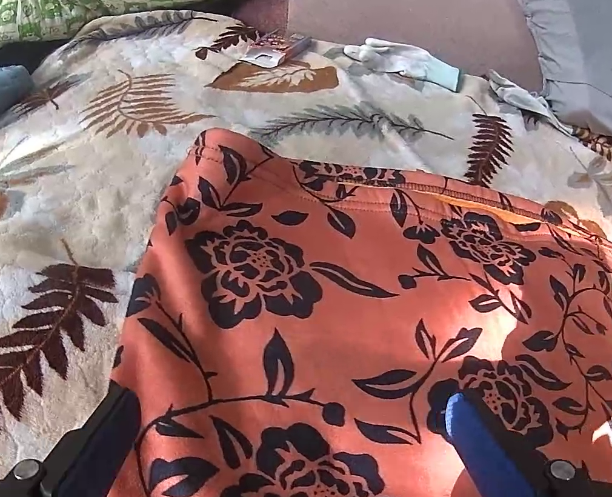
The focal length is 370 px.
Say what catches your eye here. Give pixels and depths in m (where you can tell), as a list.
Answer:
- orange floral garment (382, 342): 0.188 m
- grey pillow (588, 51)

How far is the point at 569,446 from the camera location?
15.0cm

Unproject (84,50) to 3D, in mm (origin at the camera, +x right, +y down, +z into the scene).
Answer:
(-326, -311, 433)

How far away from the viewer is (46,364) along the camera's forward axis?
0.551ft

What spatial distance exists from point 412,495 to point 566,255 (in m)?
0.234

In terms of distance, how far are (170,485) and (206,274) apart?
108mm

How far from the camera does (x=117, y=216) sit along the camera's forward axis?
0.832ft

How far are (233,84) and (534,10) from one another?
0.517m

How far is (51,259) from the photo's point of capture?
20.9 centimetres

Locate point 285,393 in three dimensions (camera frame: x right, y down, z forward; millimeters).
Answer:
(-9, 67, 162)

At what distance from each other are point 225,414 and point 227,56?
0.466 m

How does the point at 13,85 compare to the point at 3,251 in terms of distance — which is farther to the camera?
the point at 13,85

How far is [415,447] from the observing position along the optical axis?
15.1 centimetres

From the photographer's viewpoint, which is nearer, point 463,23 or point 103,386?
point 103,386

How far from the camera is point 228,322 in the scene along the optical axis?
0.589 ft

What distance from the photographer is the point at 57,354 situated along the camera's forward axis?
0.174 meters

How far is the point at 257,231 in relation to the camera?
8.93 inches

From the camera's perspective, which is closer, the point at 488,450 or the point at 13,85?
the point at 488,450
